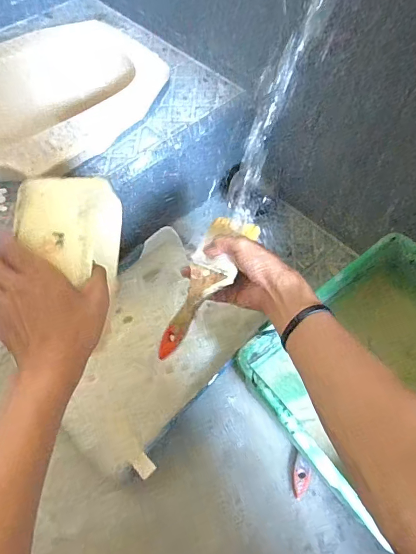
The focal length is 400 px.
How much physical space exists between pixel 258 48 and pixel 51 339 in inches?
24.81

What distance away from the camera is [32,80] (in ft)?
2.675

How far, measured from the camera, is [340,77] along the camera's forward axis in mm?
633

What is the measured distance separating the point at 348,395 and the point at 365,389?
1.6 cm

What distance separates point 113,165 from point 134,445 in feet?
1.527

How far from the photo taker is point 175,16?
33.11 inches

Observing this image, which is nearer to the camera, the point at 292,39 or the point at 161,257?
the point at 292,39

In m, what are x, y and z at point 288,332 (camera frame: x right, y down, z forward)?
(0.087, 0.060, 0.432)

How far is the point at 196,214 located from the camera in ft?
2.864

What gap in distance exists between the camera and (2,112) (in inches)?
31.35

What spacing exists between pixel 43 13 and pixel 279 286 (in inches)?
38.05

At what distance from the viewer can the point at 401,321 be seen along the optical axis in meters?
0.725

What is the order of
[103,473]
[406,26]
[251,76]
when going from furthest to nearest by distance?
1. [251,76]
2. [103,473]
3. [406,26]

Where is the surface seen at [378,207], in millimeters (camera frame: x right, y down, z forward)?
(309, -125, 723)

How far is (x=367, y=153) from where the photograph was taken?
0.677 metres

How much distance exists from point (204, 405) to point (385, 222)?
1.500ft

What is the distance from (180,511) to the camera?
1.967 feet

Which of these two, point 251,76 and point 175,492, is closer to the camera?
point 175,492

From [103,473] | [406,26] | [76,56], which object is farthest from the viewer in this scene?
[76,56]

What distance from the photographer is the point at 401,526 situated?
0.856ft

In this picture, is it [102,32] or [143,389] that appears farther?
[102,32]

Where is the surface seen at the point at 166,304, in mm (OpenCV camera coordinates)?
(-75, 50, 721)

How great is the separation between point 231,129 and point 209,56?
0.576 feet
